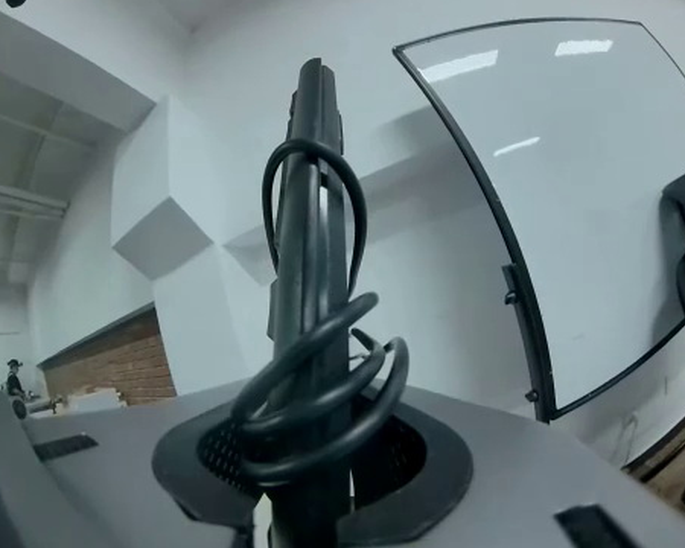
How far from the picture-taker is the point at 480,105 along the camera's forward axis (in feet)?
1.214

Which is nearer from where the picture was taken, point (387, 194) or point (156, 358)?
point (387, 194)

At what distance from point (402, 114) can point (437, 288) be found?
1.672 ft

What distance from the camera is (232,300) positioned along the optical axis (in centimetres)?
66.0

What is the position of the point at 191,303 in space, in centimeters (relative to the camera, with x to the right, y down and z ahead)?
(-51.2, 10.7, 68.8)

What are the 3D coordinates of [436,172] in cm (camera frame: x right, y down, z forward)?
(29.9, -31.5, 66.2)

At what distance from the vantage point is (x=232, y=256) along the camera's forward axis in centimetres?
71.8

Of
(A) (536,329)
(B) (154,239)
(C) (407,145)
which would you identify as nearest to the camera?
(A) (536,329)

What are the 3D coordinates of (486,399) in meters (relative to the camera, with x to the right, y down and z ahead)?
(0.451, 0.395, 0.620)

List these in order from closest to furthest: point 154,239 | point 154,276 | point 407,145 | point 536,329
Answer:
point 536,329 < point 407,145 < point 154,239 < point 154,276

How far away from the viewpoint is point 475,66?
0.368 metres

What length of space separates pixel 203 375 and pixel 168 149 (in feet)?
2.480

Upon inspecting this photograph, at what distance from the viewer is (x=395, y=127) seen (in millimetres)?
552

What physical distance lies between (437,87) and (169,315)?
3.503 feet

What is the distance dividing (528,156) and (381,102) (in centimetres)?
42.7

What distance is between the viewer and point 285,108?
647mm

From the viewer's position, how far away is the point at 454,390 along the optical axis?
65.0 cm

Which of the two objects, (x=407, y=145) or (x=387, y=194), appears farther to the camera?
(x=387, y=194)

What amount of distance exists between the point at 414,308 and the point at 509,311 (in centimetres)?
28.7

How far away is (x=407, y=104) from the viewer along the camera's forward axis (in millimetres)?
545

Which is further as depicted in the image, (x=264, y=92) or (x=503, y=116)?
(x=264, y=92)

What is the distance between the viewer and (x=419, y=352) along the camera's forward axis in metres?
0.681

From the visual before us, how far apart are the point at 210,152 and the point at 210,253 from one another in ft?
1.311
